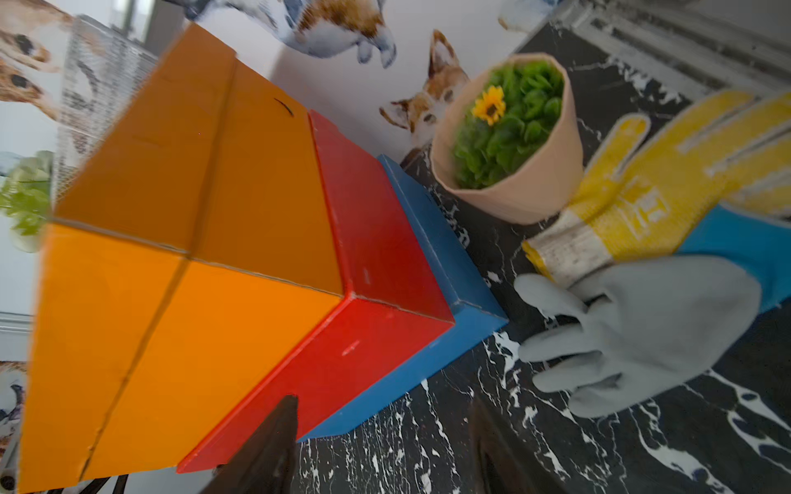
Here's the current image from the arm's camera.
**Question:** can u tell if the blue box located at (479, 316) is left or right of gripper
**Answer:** right

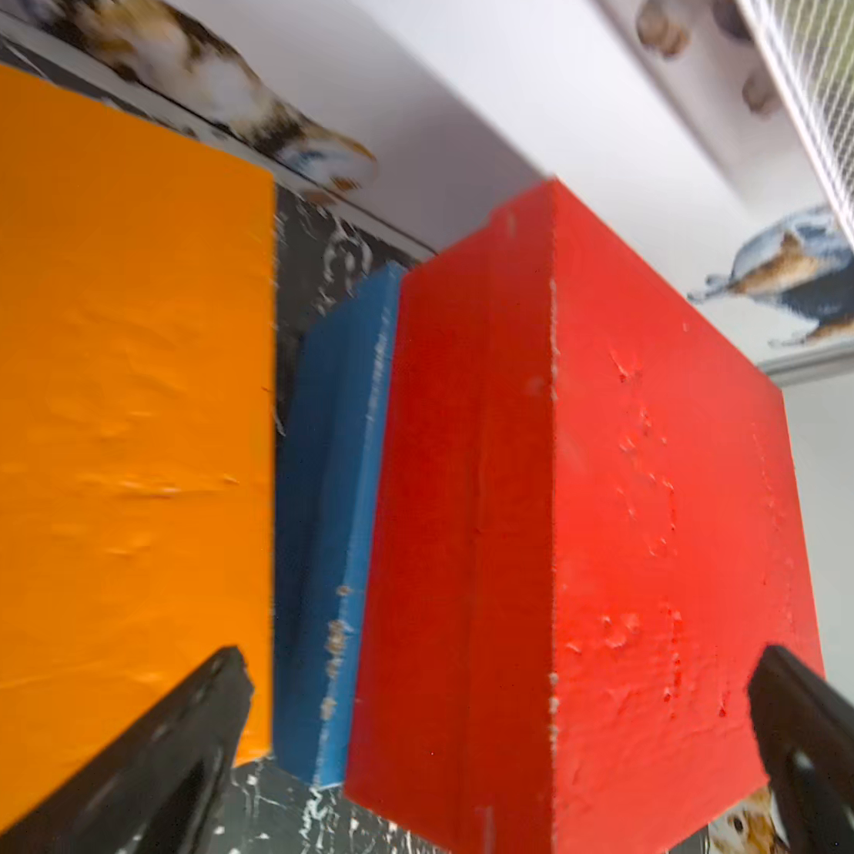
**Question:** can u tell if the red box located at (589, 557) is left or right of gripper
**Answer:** right

